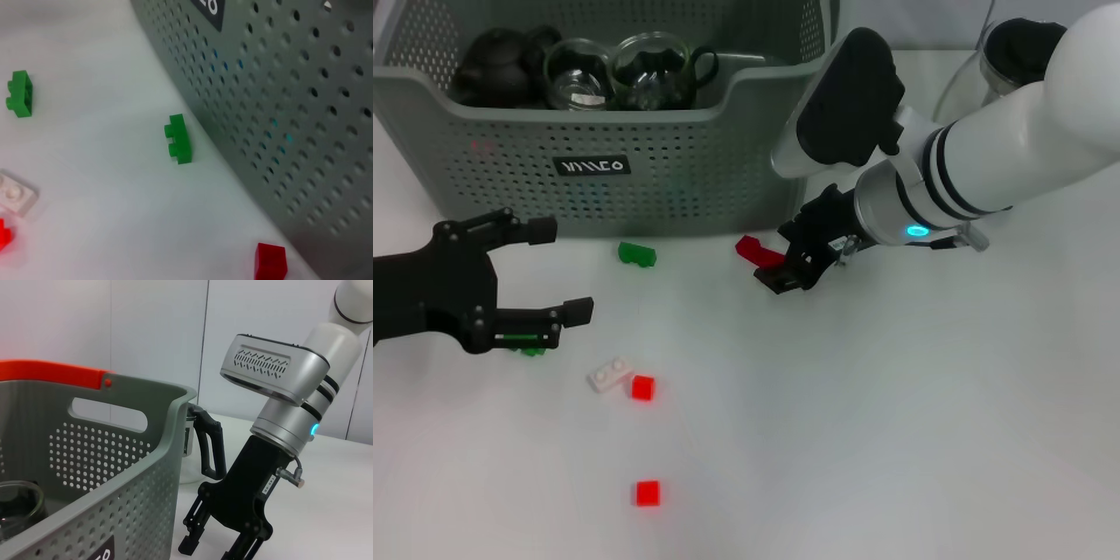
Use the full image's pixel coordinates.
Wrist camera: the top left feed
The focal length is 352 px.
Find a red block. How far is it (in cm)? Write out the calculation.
Position in the image: (271, 263)
Edge pixels: (255, 261), (287, 261)
Size in pixels = 287 - 255 = 32 px
Physical size ≈ 1.7 cm
Depth = focal length · physical size / size in pixels = 352 · 1.7 / 32 = 18.7 cm
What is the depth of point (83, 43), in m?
0.29
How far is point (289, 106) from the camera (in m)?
0.14
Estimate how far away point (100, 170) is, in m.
0.23
